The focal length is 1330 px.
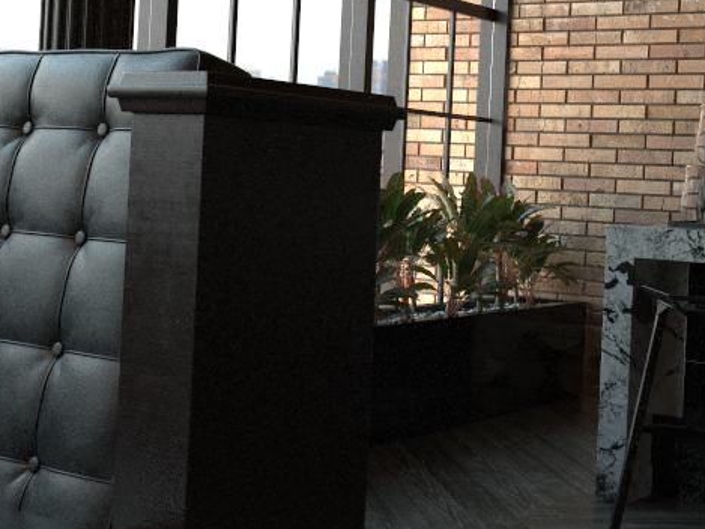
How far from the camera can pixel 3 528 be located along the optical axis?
75.4 inches

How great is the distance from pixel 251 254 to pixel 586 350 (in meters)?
4.78

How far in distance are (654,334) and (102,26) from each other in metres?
2.03

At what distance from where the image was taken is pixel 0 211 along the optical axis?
2207 mm

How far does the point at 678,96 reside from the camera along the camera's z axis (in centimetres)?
619

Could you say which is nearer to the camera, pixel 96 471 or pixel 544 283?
pixel 96 471

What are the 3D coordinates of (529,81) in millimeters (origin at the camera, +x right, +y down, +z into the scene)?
(894, -921, 6650)

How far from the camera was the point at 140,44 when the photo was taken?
4.73m

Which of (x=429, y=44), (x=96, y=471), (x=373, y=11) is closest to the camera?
(x=96, y=471)

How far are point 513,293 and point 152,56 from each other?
4.82 meters

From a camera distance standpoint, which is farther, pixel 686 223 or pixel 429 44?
pixel 429 44

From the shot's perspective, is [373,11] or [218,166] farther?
[373,11]

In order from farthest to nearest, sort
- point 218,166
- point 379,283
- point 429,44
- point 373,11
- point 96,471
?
point 429,44 → point 373,11 → point 379,283 → point 96,471 → point 218,166

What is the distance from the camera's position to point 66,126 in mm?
2145

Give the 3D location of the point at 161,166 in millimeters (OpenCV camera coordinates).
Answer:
(-267, -139, 1872)

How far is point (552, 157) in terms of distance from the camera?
6592 millimetres

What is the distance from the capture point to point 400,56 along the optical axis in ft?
19.9

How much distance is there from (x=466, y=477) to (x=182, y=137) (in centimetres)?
302

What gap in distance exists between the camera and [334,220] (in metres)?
2.08

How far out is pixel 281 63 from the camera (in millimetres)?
5376

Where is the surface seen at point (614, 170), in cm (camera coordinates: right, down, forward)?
(127, -45, 640)

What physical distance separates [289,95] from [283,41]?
3520 millimetres

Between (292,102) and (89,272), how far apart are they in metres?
0.42
